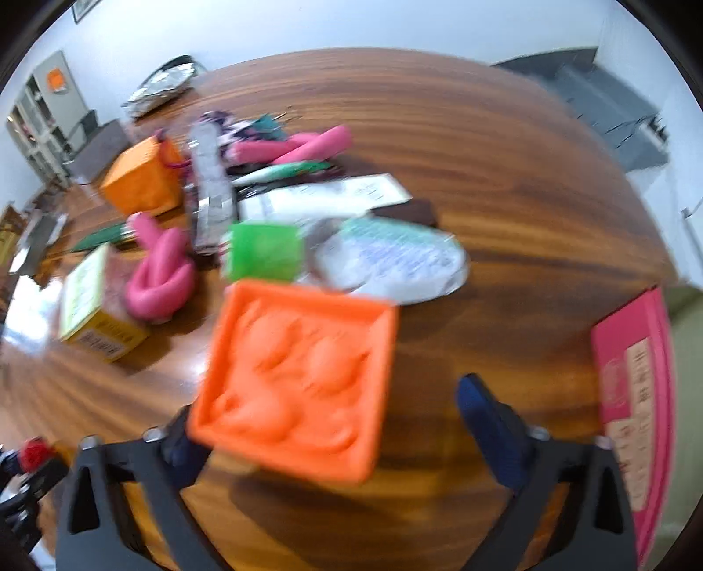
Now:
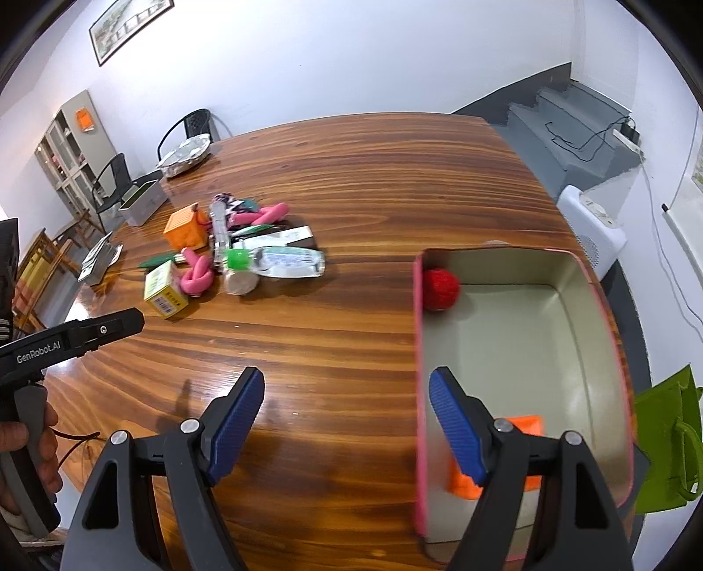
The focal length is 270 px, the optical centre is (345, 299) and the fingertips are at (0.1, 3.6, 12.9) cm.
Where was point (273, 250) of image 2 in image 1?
[362, 231]
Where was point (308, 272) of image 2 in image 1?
[446, 286]
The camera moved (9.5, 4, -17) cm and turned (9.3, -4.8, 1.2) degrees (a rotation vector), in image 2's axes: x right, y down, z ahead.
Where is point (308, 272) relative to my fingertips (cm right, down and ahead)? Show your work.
Match in image 1: (446, 286)
Lens distortion: small
With the camera's turn undone = (446, 286) rotated by (-9.3, 4.8, -1.2) degrees = (473, 328)
Parallax in x = 473 - 308 = 165 px
Pixels from centre = 473 - 345 = 128 px
Depth = (focal length × move right - pixels from centre × move ahead) / parallax = (270 × 9.5 - 128 × (-17)) / 165 = (2565 - (-2176)) / 165 = 4741 / 165 = 28.7 cm
Right of the camera = (x - centre x) × depth / focal length = (308 - 345) × 28.7 / 270 = -3.9 cm
Down from the camera = (y - centre y) × depth / focal length = (272 - 299) × 28.7 / 270 = -2.9 cm
Offset = (right, down, depth) - fingertips = (-3.9, -2.9, 28.7) - (0.1, 3.6, 12.9) = (-4.0, -6.5, 15.8) cm
Would the fingertips close on that exact spot? no
